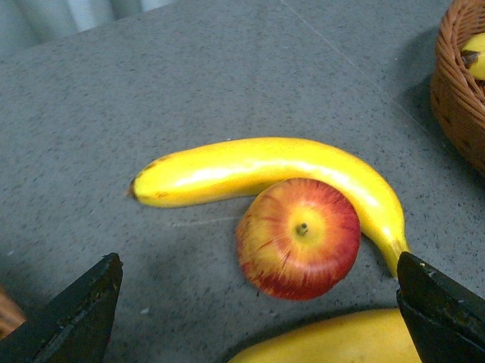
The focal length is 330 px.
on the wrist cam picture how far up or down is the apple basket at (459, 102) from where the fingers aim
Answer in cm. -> 0.9 cm up.
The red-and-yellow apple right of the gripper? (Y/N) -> Y.
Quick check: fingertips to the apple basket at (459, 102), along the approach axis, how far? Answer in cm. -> Approx. 14.7 cm.
